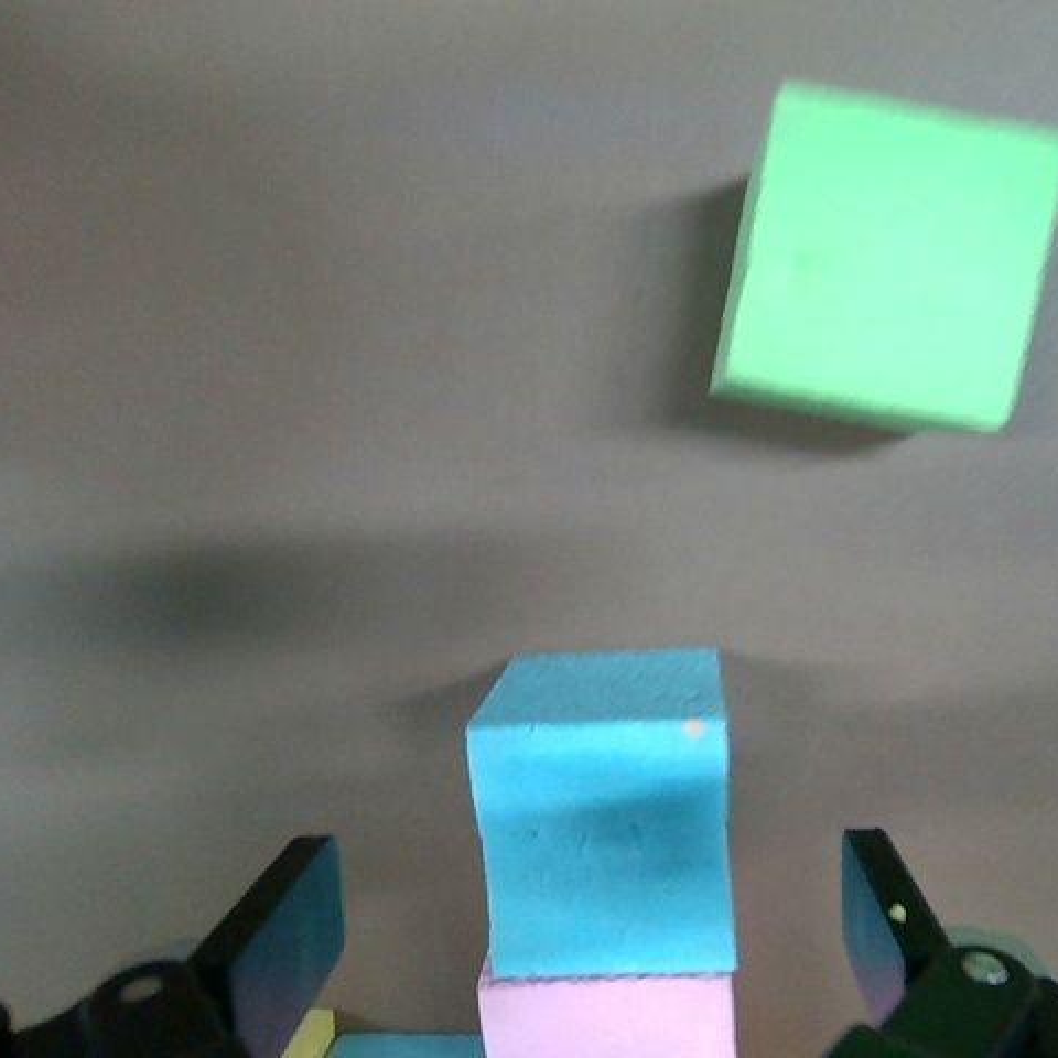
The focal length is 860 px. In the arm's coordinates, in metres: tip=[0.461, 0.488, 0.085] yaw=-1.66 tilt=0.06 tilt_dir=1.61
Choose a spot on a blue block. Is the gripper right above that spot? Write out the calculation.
Blue block: pixel (598, 750)
Going straight down, the gripper lands at: (604, 802)
Error right in the image: about -0.001 m
Error up in the image: about 0.012 m
Image right, in the arm's axes = (cos(yaw), sin(yaw)) = (cos(-1.66), sin(-1.66)) = (-0.089, -0.996)
Image up, in the arm's axes = (-sin(yaw), cos(yaw)) = (0.996, -0.089)
Move = error right * image right + error up * image up = -0.001 * (-0.089, -0.996) + 0.012 * (0.996, -0.089) = (0.012, 0.000) m
New position = tip + move = (0.461, 0.488) + (0.012, 0.000) = (0.473, 0.488) m
Length of the move = sqrt(0.012^2 + 0.000^2) = 0.012 m
Lined up (within 0.02 m)? 0.012 < 0.02, so yes
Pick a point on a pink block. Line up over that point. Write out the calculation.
Pink block: pixel (657, 1015)
Going straight down, the gripper lands at: (604, 802)
Error right in the image: about 0.011 m
Error up in the image: about -0.050 m
Image right, in the arm's axes = (cos(yaw), sin(yaw)) = (cos(-1.66), sin(-1.66)) = (-0.089, -0.996)
Image up, in the arm's axes = (-sin(yaw), cos(yaw)) = (0.996, -0.089)
Move = error right * image right + error up * image up = 0.011 * (-0.089, -0.996) + (-0.050) * (0.996, -0.089) = (-0.051, -0.007) m
New position = tip + move = (0.461, 0.488) + (-0.051, -0.007) = (0.410, 0.481) m
Length of the move = sqrt((-0.051)^2 + (-0.007)^2) = 0.051 m
Lined up before the move (within 0.02 m)? 0.051 >= 0.02, so no
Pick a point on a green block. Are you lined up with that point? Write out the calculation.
Green block: pixel (898, 225)
Going straight down, the gripper lands at: (604, 802)
Error right in the image: about 0.062 m
Error up in the image: about 0.119 m
Image right, in the arm's axes = (cos(yaw), sin(yaw)) = (cos(-1.66), sin(-1.66)) = (-0.089, -0.996)
Image up, in the arm's axes = (-sin(yaw), cos(yaw)) = (0.996, -0.089)
Move = error right * image right + error up * image up = 0.062 * (-0.089, -0.996) + 0.119 * (0.996, -0.089) = (0.113, -0.072) m
New position = tip + move = (0.461, 0.488) + (0.113, -0.072) = (0.574, 0.416) m
Length of the move = sqrt(0.113^2 + (-0.072)^2) = 0.134 m
Lined up (within 0.02 m)? 0.134 >= 0.02, so no
